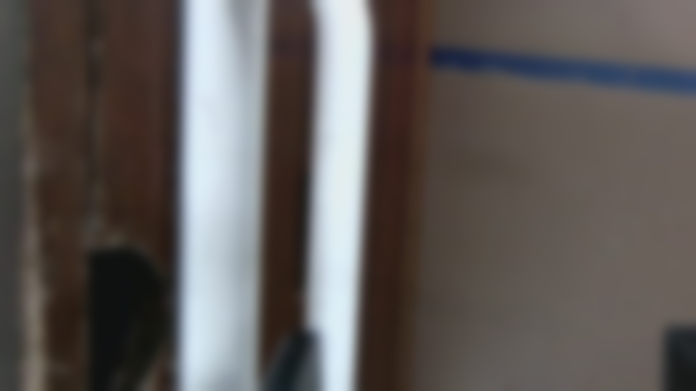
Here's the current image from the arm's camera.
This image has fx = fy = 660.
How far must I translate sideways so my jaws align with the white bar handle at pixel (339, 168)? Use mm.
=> 33 mm to the left
